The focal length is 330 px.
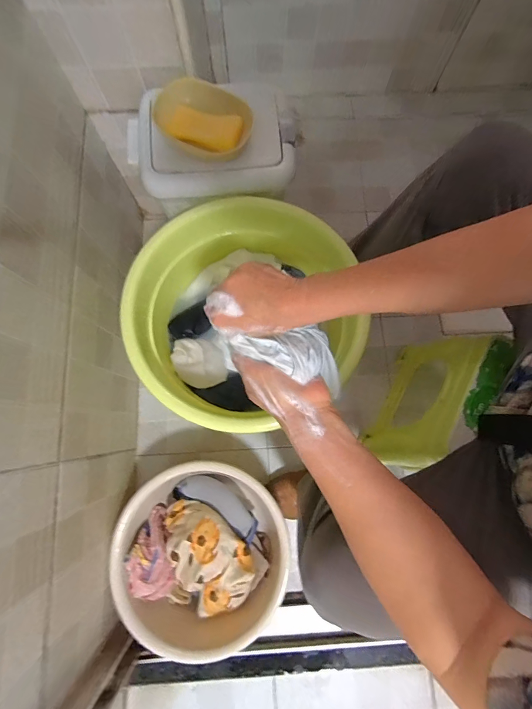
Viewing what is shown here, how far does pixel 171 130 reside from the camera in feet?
1.588

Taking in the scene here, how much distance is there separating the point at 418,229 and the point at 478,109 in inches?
30.52

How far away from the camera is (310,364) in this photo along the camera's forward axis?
13.51 inches

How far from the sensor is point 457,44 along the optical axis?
0.862 metres

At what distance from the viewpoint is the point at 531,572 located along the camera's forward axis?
320 millimetres

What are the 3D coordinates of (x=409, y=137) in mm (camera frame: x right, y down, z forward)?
(402, -607, 920)

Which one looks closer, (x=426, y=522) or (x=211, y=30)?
(x=426, y=522)

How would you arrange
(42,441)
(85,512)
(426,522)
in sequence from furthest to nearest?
(85,512) → (42,441) → (426,522)

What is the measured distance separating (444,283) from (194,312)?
0.447 m

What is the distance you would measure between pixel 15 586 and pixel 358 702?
2.096 ft

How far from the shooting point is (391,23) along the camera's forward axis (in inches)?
31.90

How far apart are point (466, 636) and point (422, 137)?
1106 millimetres

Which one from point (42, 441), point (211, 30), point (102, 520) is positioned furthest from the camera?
point (211, 30)

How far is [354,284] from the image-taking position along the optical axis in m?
0.313

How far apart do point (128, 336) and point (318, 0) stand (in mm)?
883

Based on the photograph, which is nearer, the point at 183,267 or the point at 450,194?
the point at 450,194

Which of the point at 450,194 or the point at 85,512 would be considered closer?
the point at 450,194

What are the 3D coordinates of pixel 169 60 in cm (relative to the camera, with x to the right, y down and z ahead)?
(-15.2, -46.2, 51.7)

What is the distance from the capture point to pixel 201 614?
24.38 inches

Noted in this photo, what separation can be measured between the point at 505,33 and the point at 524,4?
0.059m

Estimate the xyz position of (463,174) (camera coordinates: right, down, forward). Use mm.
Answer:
(269, -246, 450)

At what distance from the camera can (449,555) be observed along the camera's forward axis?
0.264 metres

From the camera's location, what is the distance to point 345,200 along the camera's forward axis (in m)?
0.883
